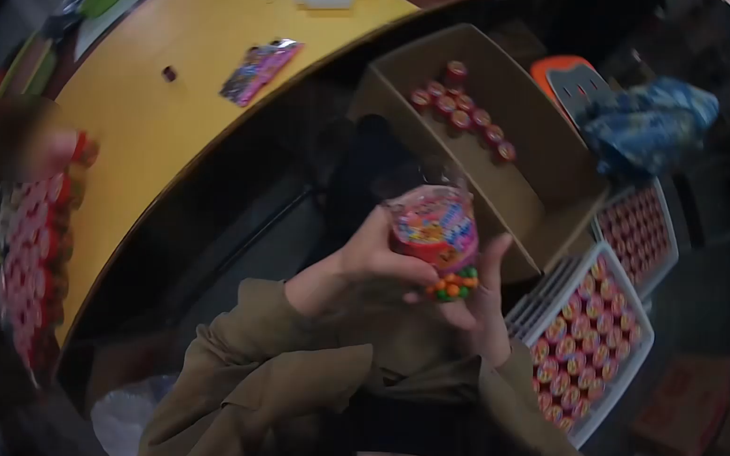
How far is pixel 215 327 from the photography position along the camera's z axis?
313mm

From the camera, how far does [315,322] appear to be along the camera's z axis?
34.0cm

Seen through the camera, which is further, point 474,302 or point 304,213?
point 304,213

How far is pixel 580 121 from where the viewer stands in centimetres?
64.6

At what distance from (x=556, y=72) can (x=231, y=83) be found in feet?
3.020

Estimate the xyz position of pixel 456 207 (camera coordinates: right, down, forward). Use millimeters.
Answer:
(64, -15, 195)

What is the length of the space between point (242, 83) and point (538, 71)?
834 millimetres

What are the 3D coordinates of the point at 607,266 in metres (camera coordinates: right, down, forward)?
(0.602, 0.093, 0.531)

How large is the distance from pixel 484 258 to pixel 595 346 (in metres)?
0.609

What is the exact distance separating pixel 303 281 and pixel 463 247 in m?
0.170

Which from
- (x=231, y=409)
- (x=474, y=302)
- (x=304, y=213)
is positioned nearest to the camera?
(x=231, y=409)

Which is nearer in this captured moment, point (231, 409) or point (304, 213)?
point (231, 409)

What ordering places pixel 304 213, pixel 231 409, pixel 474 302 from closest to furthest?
pixel 231 409
pixel 474 302
pixel 304 213

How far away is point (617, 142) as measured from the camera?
46.0cm

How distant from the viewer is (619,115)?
0.447 metres

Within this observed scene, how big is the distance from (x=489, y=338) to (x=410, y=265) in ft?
0.511

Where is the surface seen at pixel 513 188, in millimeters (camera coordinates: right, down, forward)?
(488, -134, 862)

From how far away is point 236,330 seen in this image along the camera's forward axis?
0.301 meters

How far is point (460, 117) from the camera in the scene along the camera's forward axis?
2.716 ft

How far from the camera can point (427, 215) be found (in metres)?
0.193

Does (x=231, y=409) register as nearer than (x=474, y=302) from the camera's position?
Yes

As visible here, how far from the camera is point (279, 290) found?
12.21 inches

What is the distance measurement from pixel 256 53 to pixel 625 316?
1.052 meters
